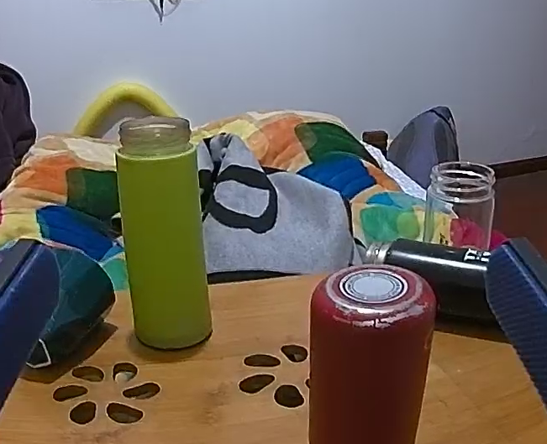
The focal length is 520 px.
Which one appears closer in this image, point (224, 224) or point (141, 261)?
point (141, 261)

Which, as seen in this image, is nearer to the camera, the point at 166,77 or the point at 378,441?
the point at 378,441

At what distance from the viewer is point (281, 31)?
187.3 cm

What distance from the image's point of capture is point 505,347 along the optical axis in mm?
392

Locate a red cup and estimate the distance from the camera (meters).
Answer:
[371,373], 0.233 meters

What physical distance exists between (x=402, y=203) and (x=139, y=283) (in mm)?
610

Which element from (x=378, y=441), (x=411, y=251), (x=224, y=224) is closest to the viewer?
(x=378, y=441)

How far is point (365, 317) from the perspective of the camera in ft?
0.745

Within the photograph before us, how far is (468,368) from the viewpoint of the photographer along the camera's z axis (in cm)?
37.2

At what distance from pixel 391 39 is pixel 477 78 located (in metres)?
0.500

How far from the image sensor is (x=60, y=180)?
90.6 centimetres

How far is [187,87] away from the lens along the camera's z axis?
188.0 centimetres

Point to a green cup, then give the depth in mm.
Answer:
(163,235), 377 mm

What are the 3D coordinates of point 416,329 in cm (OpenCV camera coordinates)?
(6.4, 5.2, 22.9)

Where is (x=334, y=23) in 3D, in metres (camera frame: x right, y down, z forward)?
(0.244, -0.774, 1.908)

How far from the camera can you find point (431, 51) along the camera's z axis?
2063 millimetres

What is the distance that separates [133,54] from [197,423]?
1.689 metres

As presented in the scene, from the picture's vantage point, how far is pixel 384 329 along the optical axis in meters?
0.225

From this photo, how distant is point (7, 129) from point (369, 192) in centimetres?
75.6
